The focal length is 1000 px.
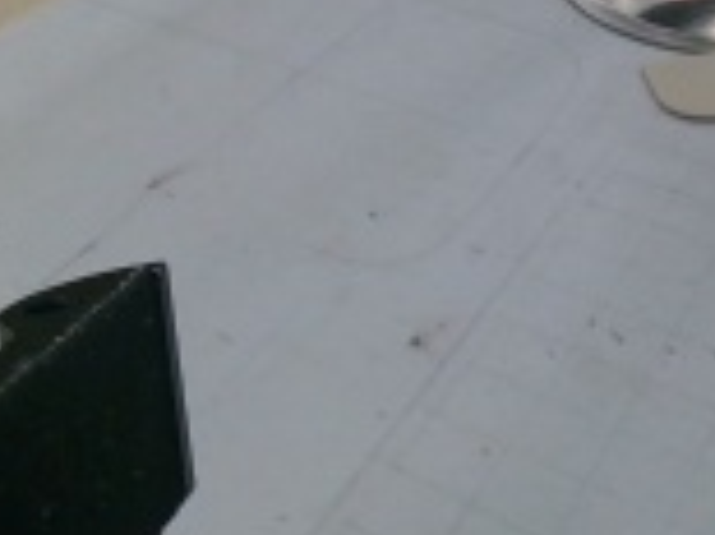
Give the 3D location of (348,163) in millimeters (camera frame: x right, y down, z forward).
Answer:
(-2, -37, 360)

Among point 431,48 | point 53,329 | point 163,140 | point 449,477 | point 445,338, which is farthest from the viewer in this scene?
point 431,48

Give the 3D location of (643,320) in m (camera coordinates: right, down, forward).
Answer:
(0.086, 0.016, 0.293)

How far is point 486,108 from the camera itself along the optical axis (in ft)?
1.228

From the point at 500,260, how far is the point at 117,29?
0.208 m

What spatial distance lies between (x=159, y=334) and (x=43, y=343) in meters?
0.016

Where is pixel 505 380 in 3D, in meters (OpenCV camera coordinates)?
(0.043, 0.032, 0.285)

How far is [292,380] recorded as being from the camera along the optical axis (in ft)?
0.971

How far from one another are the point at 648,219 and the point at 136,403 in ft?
0.853

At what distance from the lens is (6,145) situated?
38.9 cm

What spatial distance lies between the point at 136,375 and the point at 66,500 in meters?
0.014

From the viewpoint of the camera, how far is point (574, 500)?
25.5cm

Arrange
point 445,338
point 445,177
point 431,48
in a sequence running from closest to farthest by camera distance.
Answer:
1. point 445,338
2. point 445,177
3. point 431,48

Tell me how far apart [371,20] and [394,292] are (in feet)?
0.511

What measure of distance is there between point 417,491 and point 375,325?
0.059m

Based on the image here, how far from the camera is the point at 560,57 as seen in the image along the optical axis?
392mm

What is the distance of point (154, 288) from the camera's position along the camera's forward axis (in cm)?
9.7

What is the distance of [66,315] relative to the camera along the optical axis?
0.088m

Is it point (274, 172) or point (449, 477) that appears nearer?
point (449, 477)

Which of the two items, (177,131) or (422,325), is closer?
(422,325)

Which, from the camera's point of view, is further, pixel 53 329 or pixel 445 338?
pixel 445 338

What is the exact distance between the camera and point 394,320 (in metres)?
0.307

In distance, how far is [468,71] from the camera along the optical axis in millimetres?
393
